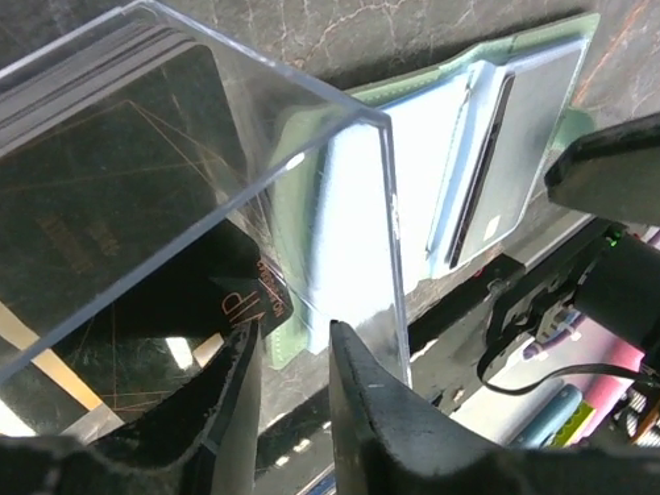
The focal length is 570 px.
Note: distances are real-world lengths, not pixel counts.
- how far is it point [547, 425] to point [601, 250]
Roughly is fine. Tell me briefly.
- Close to 12 inches.
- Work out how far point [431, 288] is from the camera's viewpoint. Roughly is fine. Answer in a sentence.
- The depth is 11 inches.
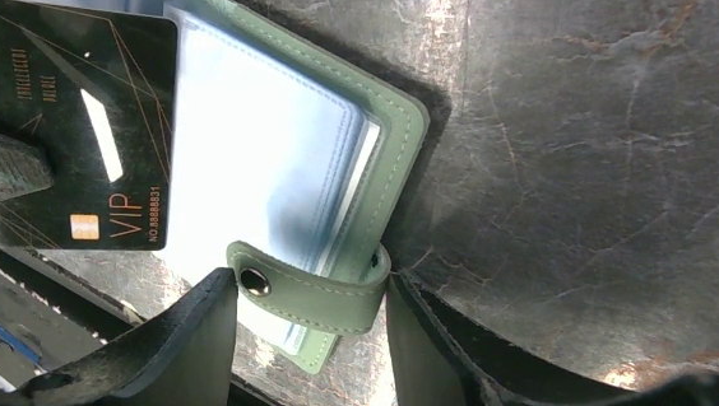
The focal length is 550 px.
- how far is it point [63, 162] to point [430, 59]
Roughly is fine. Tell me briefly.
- Close to 4 inches.
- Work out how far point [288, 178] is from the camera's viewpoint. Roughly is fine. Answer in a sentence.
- The depth is 6 inches.
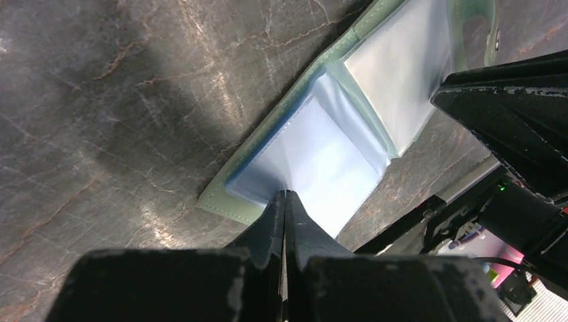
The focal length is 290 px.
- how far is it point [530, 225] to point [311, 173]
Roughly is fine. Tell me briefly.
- Close to 11 inches.
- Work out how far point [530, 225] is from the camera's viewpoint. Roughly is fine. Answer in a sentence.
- The depth is 12 inches.
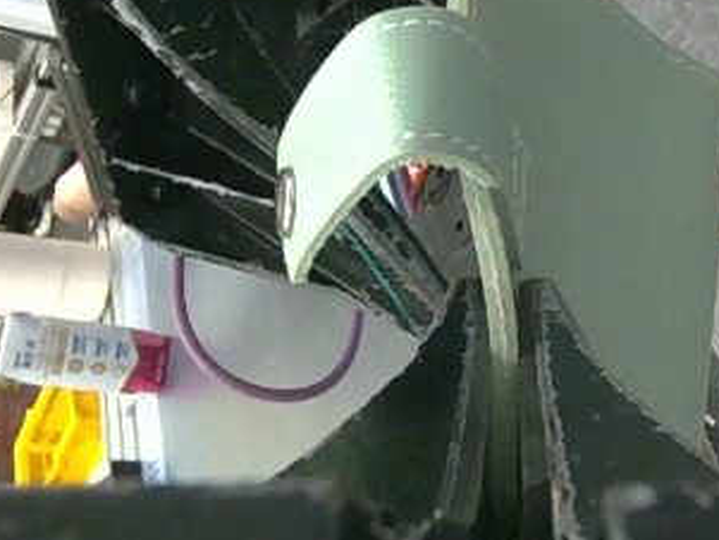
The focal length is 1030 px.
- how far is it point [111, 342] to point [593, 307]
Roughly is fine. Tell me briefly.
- Close to 29 inches.
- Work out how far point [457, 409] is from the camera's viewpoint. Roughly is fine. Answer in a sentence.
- The depth is 4 inches.
